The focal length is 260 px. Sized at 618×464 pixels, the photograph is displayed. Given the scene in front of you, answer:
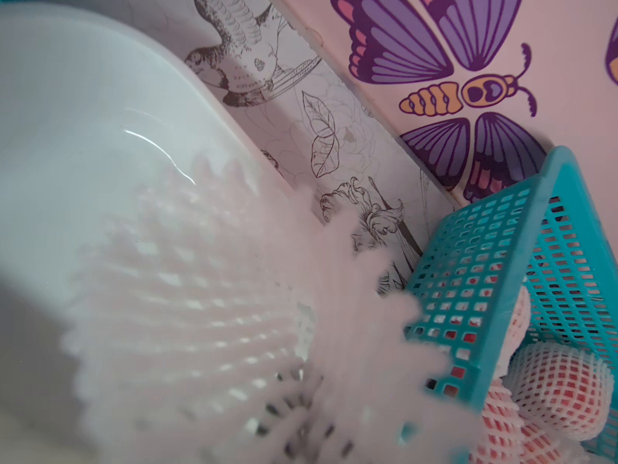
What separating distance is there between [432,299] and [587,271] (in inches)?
7.36

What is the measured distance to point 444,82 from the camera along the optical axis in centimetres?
23.0

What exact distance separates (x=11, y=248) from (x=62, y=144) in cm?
5.1

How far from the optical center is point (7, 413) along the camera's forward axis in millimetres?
116

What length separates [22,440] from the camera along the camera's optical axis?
11.9 centimetres

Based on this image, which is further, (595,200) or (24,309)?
(595,200)

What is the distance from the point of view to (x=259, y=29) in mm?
195

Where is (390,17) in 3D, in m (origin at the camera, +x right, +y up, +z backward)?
(0.064, 0.159, -0.205)

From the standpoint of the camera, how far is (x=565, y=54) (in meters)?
0.182

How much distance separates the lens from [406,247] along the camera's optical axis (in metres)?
0.264

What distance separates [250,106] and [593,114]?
0.861 feet

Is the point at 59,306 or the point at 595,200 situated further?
the point at 595,200

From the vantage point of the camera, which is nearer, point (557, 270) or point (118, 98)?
point (118, 98)

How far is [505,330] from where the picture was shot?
5.58 inches

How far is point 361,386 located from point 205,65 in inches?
7.65

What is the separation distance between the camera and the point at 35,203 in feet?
0.404

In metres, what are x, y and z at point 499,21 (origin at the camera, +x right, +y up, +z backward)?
(0.132, 0.136, -0.182)
